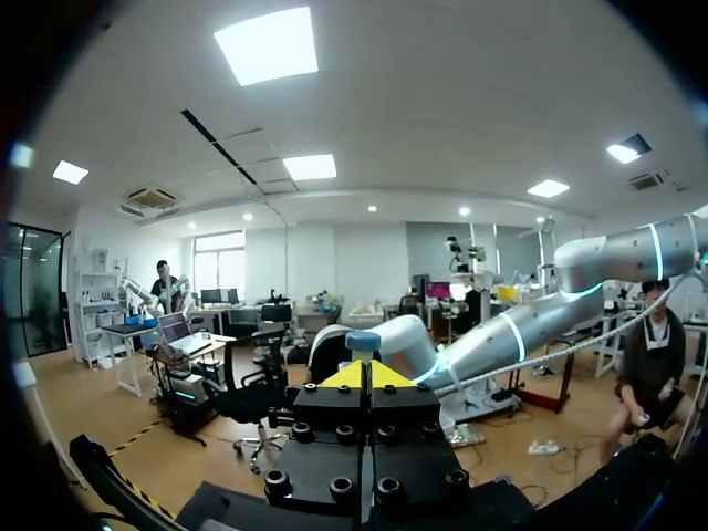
Q: Between the surface at 395,303 and the surface at 368,146, what's the distance in metres?
A: I get 3.40m.
Q: Estimate how far the surface at 373,316 lies from the surface at 445,341 in the physical scene. (in metres)
A: I'd say 1.98m.
Q: Quick one: depth of the surface at 218,219 in metres?
A: 3.82m or so.
Q: When you look at this picture and think about how far things are from the camera, which would you say is nearer, the surface at 368,146 or the surface at 395,303?
A: The nearer one is the surface at 368,146.
Q: Using depth, how far is the surface at 530,422 from the surface at 358,245 in metres?
A: They're about 4.40m apart.
Q: What depth would a depth sensor at the camera report for the surface at 445,341 in metres?
A: The depth is 4.32m.
Q: Is the surface at 373,316 more in the foreground than the surface at 530,422? Return a boolean.
A: false
